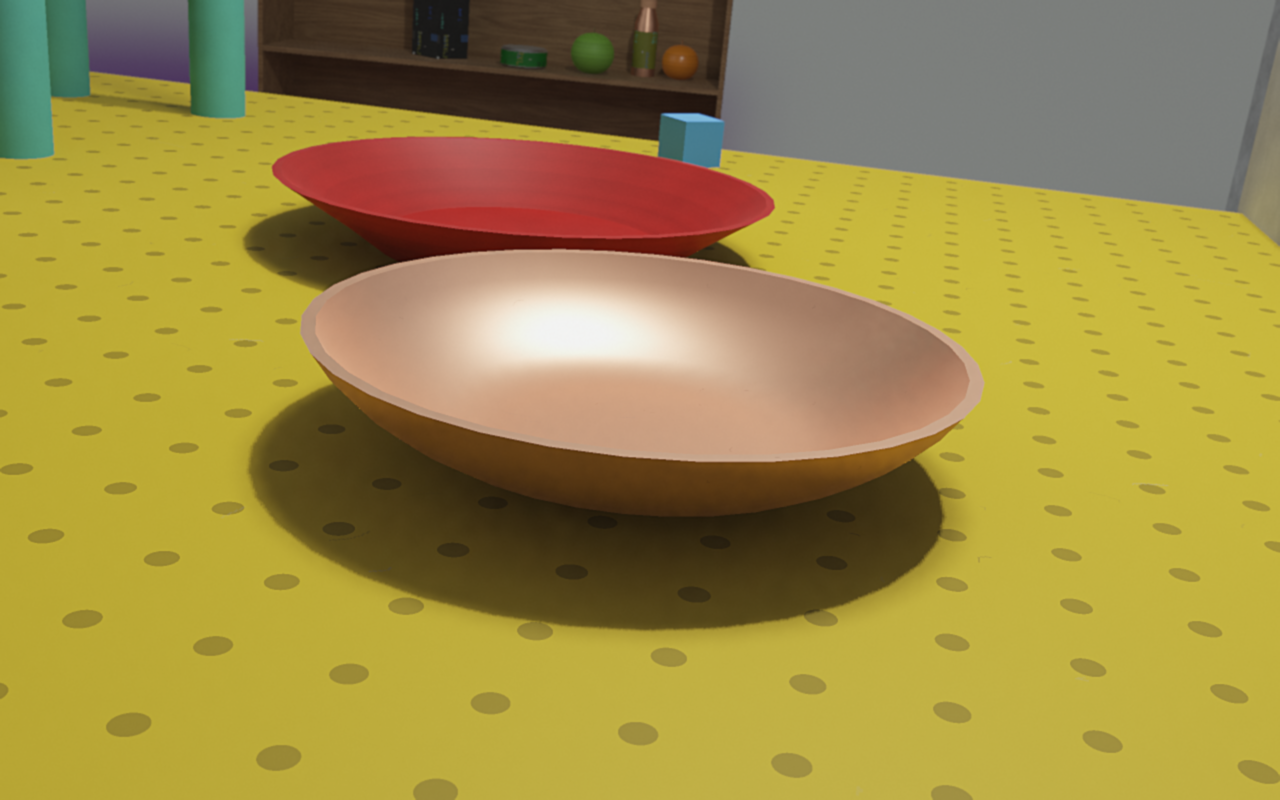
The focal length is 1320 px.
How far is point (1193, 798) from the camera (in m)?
0.190
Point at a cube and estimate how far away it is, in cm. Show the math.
Position in the image: (691, 139)
Edge pixels: (659, 136), (721, 143)
Size in the image = √((721 - 659)² + (143 - 136)²) = 62 px
True size ≈ 3.2 cm
Depth = focal length × true size / size in the image = 1320 × 3.2 / 62 = 68.1 cm
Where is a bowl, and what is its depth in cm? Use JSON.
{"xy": [639, 377], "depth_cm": 33.4}
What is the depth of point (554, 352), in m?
0.337
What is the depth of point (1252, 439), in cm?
34.3
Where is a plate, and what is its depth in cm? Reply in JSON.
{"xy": [518, 196], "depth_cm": 52.0}
